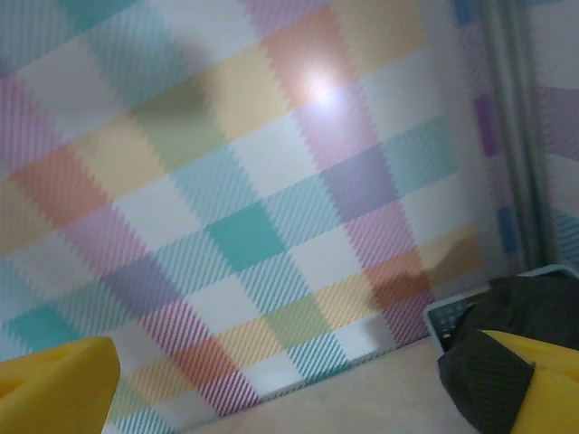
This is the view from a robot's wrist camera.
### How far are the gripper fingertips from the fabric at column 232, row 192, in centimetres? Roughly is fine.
39

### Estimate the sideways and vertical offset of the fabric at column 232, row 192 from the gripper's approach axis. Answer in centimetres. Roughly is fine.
7 left; 10 down

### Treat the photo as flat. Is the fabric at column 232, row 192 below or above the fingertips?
above

